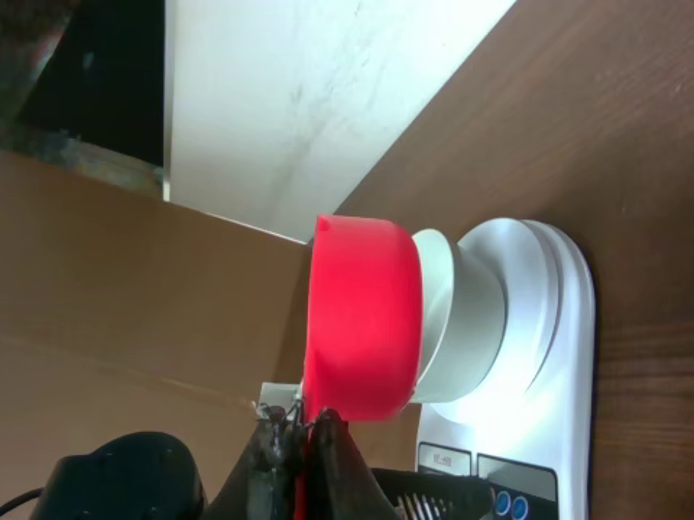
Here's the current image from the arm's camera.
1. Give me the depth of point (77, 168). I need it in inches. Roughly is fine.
42 inches from the camera.
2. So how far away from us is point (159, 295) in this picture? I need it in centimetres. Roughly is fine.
Point (159, 295) sits about 104 centimetres away.
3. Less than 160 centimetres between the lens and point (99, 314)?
Yes
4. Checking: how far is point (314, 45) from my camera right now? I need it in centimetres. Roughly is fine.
Depth: 61 centimetres.
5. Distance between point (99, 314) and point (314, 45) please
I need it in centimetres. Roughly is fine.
They're about 74 centimetres apart.
